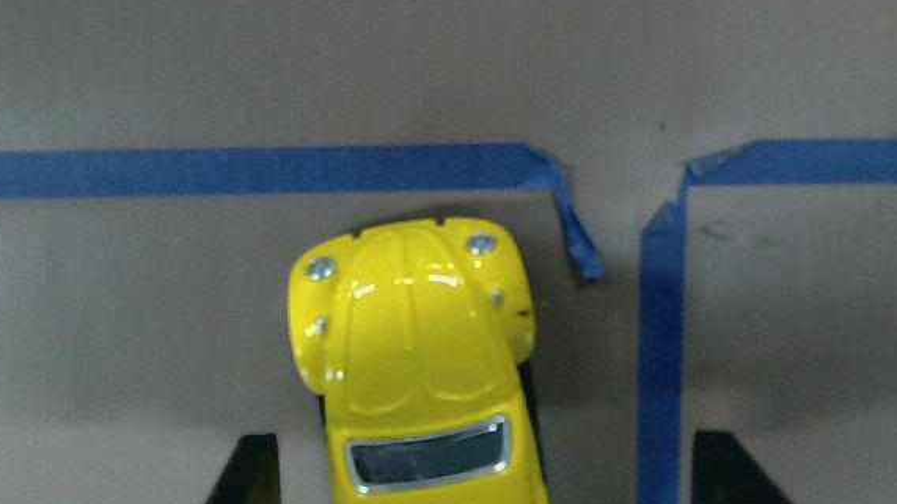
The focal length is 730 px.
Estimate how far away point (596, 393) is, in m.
0.167
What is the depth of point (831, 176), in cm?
16.2
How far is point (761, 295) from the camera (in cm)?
16.5
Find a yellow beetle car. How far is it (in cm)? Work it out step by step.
Position in the image: (415, 402)
Endpoints: (322, 408), (525, 385)
Span in the image = √((525 − 322)² + (408 − 385)²) = 204 px
Real span ≈ 3.9 cm
Depth = focal length × real span / span in the image = 730 × 3.9 / 204 = 14.0 cm
